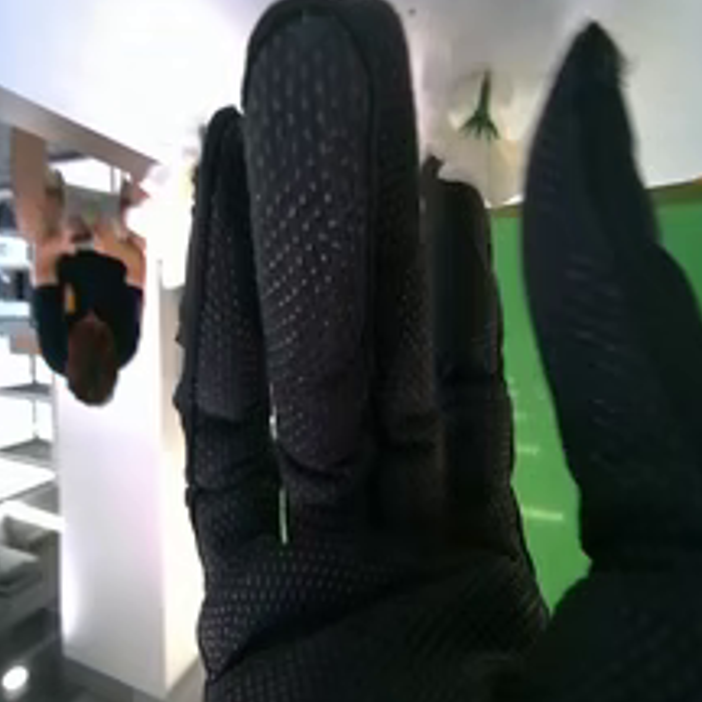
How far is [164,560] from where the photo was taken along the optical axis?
2991 millimetres

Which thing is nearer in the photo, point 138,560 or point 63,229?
point 63,229

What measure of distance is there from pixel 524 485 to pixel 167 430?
2.850 meters

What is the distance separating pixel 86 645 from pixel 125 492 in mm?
889

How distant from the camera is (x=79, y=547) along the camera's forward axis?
10.575 feet

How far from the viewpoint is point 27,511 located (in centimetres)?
396.9

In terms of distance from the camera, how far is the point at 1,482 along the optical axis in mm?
4007

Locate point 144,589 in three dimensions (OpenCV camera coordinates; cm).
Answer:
(-169.2, 110.3, 303.4)

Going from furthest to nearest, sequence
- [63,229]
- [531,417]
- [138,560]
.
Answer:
[138,560]
[63,229]
[531,417]

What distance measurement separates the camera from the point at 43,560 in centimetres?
394.7

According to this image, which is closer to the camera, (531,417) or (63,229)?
(531,417)

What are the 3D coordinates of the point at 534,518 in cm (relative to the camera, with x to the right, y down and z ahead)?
(53.1, 27.2, 105.0)

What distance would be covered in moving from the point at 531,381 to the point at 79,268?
207.1 cm

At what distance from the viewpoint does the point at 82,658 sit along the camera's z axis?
10.563 feet

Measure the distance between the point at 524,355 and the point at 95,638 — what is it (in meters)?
3.706

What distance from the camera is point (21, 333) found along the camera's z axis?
4.148m

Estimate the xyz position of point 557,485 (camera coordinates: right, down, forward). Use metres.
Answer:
(0.586, 0.215, 1.027)

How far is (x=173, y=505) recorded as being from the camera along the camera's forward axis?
10.159ft

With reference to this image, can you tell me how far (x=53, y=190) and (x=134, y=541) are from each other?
187.0cm

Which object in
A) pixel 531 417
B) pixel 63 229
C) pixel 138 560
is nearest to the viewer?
pixel 531 417

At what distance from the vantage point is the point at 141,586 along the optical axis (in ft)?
9.975

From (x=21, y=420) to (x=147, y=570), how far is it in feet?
7.491
